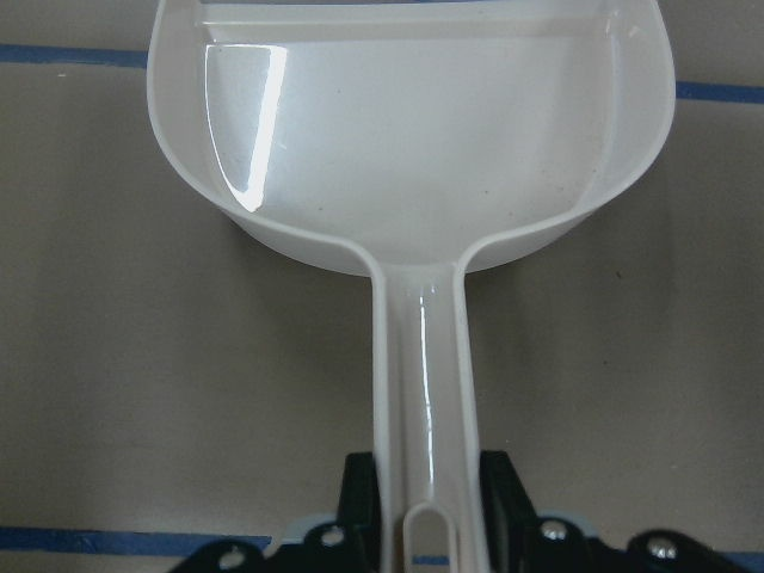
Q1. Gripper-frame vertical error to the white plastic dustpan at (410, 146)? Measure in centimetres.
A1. Move the gripper 11 cm up.

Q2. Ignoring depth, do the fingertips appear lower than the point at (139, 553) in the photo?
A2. Nope.

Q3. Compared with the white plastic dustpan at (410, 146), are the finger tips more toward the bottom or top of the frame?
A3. The finger tips are nearer the bottom of the frame than the white plastic dustpan at (410, 146).

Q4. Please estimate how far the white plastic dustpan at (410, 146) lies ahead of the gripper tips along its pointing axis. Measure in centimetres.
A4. The white plastic dustpan at (410, 146): 12 cm.

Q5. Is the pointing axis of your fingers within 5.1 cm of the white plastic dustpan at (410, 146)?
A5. nope

